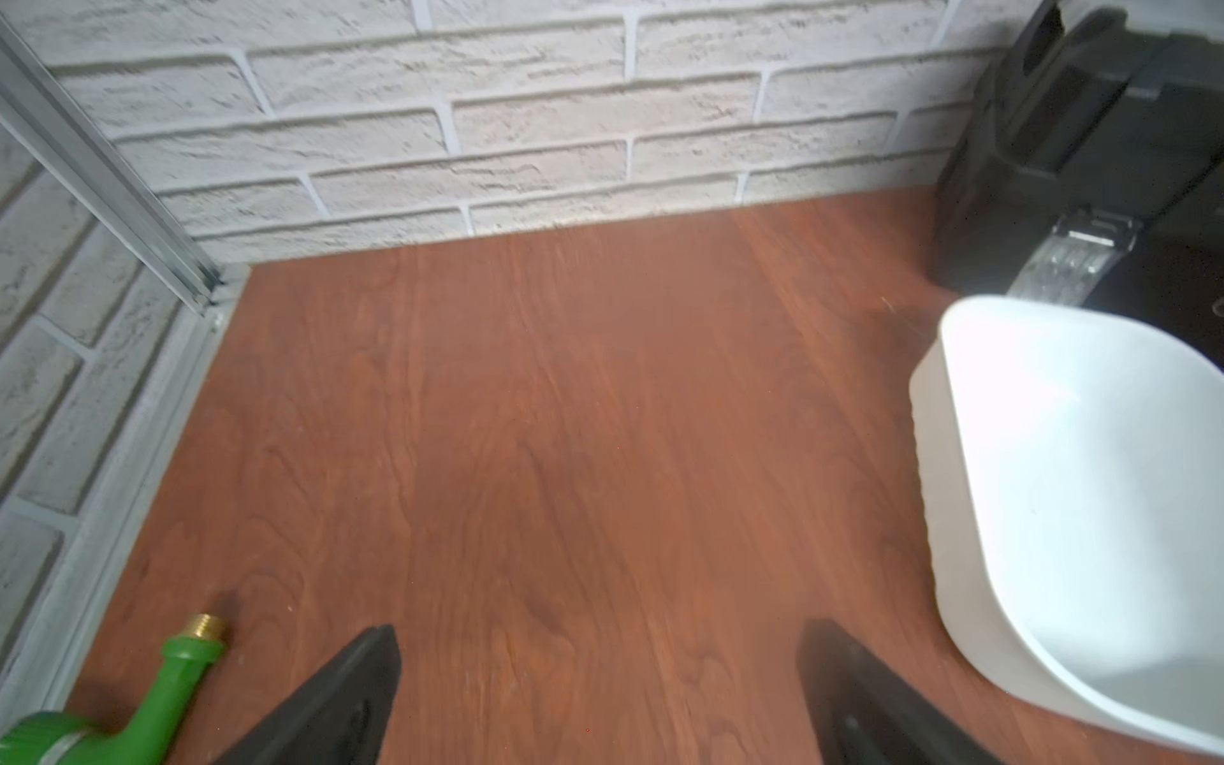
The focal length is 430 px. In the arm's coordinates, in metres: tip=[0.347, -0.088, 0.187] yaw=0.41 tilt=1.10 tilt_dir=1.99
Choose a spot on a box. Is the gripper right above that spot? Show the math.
Box: at (954, 530)
Spot straight below the gripper: (611, 686)
Error right in the image ≈ 0.200 m
Error up in the image ≈ 0.069 m
Image right, in the arm's axes = (cos(yaw), sin(yaw)) = (cos(0.41), sin(0.41)) = (0.917, 0.399)
Image up, in the arm's axes = (-sin(yaw), cos(yaw)) = (-0.399, 0.917)
Move = error right × image right + error up × image up = 0.200 × (0.917, 0.399) + 0.069 × (-0.399, 0.917) = (0.156, 0.143) m
New position = tip + move = (0.347, -0.088) + (0.156, 0.143) = (0.503, 0.055) m
Distance to move = √(0.156² + 0.143²) = 0.212 m
Lined up (within 0.02 m)? 0.212 ≥ 0.02, so no
